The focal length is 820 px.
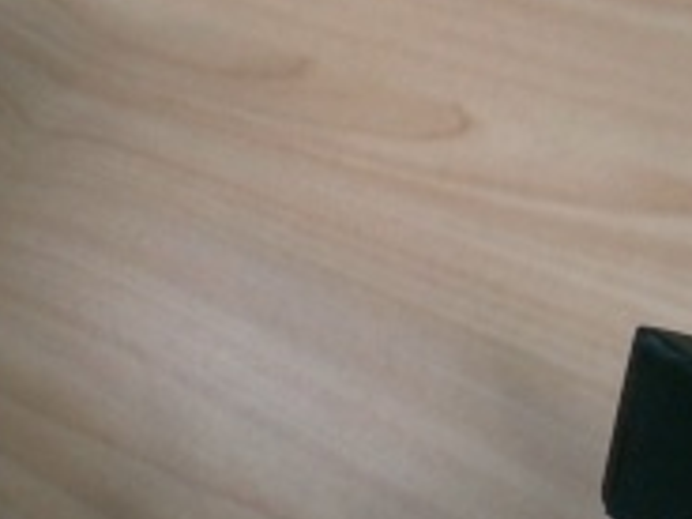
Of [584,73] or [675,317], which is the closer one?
[675,317]

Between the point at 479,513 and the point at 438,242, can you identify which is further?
the point at 438,242

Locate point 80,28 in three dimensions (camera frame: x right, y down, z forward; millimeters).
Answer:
(-72, -63, 218)

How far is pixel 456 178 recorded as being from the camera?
0.179 m

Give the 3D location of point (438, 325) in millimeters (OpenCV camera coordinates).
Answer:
(16, 12, 157)

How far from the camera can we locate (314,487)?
13.8 cm

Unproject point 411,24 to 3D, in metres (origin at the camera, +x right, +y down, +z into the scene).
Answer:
(0.015, -0.057, 0.210)

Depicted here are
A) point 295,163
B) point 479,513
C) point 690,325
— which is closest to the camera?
point 479,513

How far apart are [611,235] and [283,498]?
8.1 centimetres

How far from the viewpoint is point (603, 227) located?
6.67 inches

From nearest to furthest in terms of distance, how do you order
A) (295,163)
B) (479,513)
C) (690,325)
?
(479,513) < (690,325) < (295,163)

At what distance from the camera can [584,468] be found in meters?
0.140

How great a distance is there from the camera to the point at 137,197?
0.591 feet

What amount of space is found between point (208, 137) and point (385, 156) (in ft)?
0.134

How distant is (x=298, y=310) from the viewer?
0.525 ft

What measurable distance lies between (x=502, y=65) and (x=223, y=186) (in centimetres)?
6.9

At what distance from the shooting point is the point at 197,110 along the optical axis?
0.196 meters

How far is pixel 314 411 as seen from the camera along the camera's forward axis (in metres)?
0.147

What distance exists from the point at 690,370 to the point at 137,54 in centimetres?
16.2

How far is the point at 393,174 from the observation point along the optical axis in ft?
0.592

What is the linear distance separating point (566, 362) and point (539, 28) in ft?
0.296

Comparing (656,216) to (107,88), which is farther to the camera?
(107,88)

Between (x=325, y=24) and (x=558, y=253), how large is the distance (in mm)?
87
